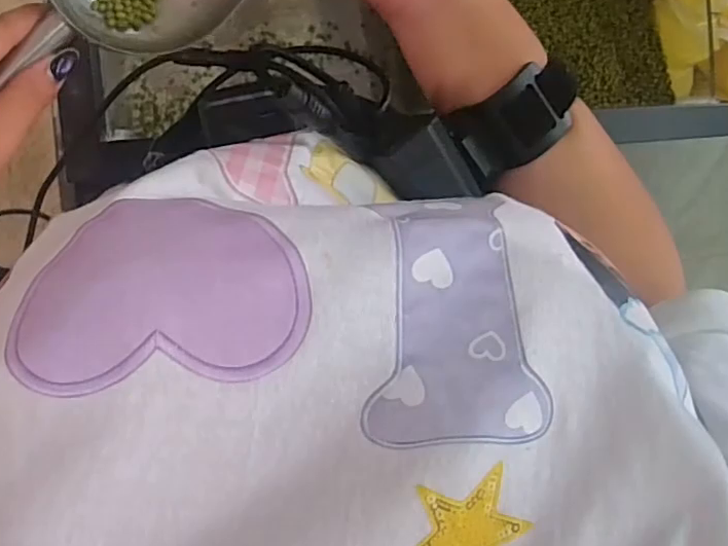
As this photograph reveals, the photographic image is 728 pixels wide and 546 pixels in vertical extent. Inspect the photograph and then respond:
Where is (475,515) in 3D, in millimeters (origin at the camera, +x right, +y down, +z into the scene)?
(31, 59, 148)

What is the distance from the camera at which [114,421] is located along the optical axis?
0.14 m

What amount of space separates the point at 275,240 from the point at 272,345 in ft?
0.10

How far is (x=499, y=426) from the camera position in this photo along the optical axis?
0.508 ft

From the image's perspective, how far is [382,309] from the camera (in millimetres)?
170

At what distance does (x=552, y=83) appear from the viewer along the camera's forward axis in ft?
0.90

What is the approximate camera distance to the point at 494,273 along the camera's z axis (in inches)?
7.01

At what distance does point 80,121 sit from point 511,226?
13.64 inches

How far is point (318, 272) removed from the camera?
169 millimetres

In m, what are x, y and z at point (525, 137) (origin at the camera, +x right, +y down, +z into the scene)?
(0.075, -0.057, 0.275)

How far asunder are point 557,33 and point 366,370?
0.54 meters

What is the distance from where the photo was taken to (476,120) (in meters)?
0.28

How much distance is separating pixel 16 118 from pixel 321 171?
0.13 metres

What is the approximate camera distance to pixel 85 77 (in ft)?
1.34

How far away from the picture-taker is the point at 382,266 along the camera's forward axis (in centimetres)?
17.3

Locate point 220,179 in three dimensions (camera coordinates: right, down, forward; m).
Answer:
(-0.049, -0.032, 0.213)
